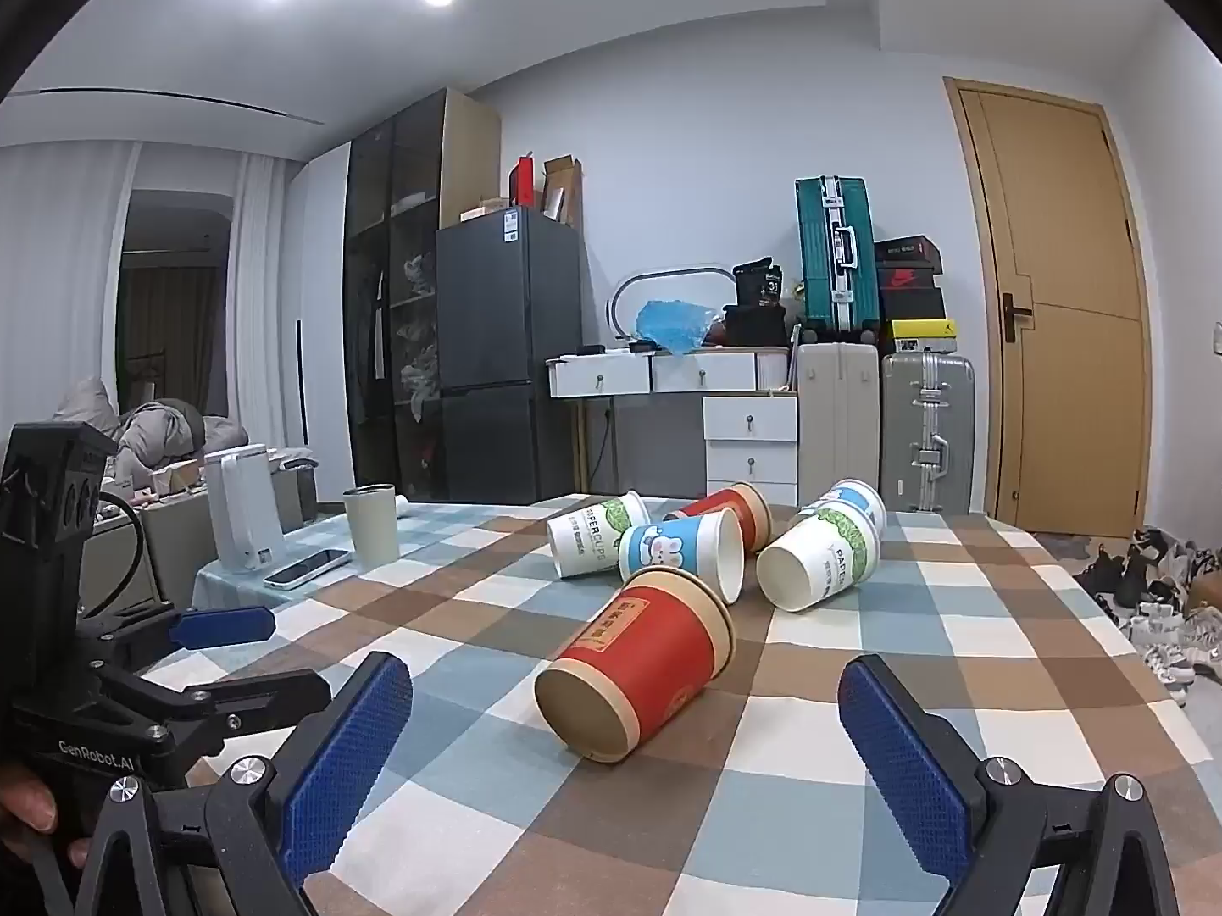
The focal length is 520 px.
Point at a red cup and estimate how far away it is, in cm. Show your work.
Position in the image: (664, 635)
Edges: (562, 739), (712, 588)
Size in pixels = sqrt((712 - 562)**2 + (739 - 588)**2) = 213 px
Actual size ~ 10.5 cm
Distance from the camera = focal length * actual size / size in pixels = 520 * 10.5 / 213 = 25.6 cm
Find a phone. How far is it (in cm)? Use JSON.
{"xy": [311, 567], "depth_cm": 77.2}
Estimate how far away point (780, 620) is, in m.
0.363
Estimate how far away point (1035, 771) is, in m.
0.166
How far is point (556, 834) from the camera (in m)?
0.180
